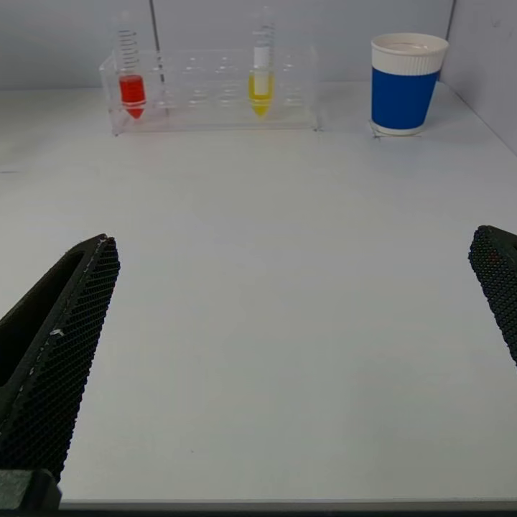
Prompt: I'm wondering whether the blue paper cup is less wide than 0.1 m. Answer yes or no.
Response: Yes.

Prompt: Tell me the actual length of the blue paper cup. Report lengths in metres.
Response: 0.109 m.

